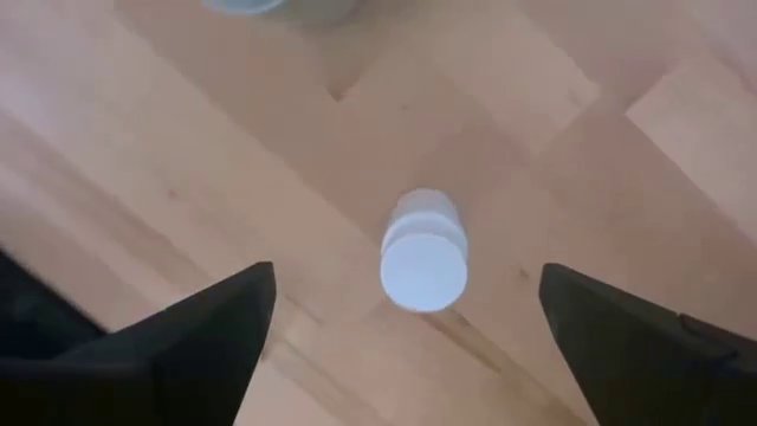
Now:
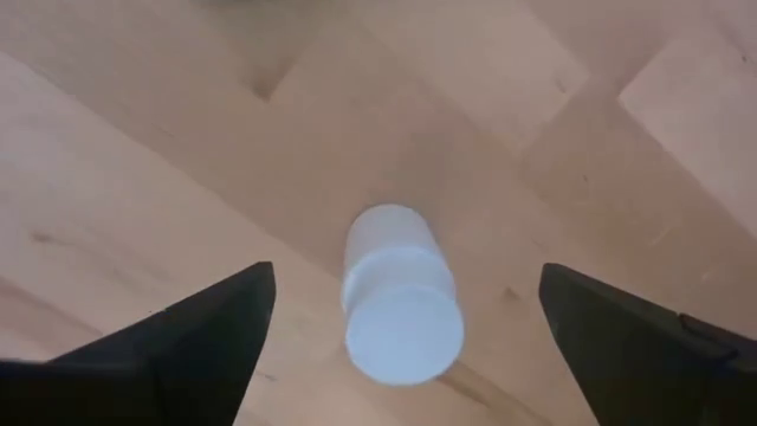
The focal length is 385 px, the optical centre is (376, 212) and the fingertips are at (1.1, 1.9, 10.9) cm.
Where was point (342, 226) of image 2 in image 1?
[387, 204]
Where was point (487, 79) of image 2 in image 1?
[512, 93]
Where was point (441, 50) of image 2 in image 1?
[477, 69]
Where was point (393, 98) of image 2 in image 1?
[436, 105]
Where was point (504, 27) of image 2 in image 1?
[528, 52]
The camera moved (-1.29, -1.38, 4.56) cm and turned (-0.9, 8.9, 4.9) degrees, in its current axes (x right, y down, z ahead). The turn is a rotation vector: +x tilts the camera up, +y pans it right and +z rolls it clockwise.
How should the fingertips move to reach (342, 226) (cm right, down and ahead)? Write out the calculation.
Match in image 1: (387, 204)
Lens distortion: small
Without the rotation = (387, 204) rotated by (0.9, -8.9, -4.9) degrees = (326, 200)
Shift in y = 200 - 226 = -26 px
Pixels from centre = 200 - 212 = -12 px
Depth = (focal length * move down - pixels from centre * move ahead) / shift = (385 * (-1.38) - (-12) * 4.56) / (-26) = (-531.3 - (-54.72)) / (-26) = -476.58 / (-26) = 18.3 cm
Right of the camera = (x - centre x) * depth / focal length = (342 - 376) * 18.3 / 385 = -1.6 cm
Down from the camera = (y - centre y) * depth / focal length = (226 - 212) * 18.3 / 385 = 0.7 cm
From the fingertips = (right, down, depth) - fingertips = (-1.6, 0.7, 18.3) - (1.1, 1.9, 10.9) = (-2.7, -1.2, 7.4) cm
Would closing now pinch that exact spot? no
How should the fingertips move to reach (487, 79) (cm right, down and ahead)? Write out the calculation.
Match in image 1: (512, 93)
Lens distortion: small
Without the rotation = (512, 93) rotated by (0.9, -8.9, -4.9) degrees = (438, 83)
Shift in x = 438 - 487 = -49 px
Pixels from centre = 438 - 376 = 62 px
Depth = (focal length * move right - pixels from centre * move ahead) / shift = (385 * (-1.29) - 62 * 4.56) / (-49) = (-496.65 - 282.72) / (-49) = -779.37 / (-49) = 15.9 cm
Right of the camera = (x - centre x) * depth / focal length = (487 - 376) * 15.9 / 385 = 4.6 cm
Down from the camera = (y - centre y) * depth / focal length = (79 - 212) * 15.9 / 385 = -5.5 cm
From the fingertips = (right, down, depth) - fingertips = (4.6, -5.5, 15.9) - (1.1, 1.9, 10.9) = (3.5, -7.4, 5.0) cm
Would closing now pinch that exact spot? no
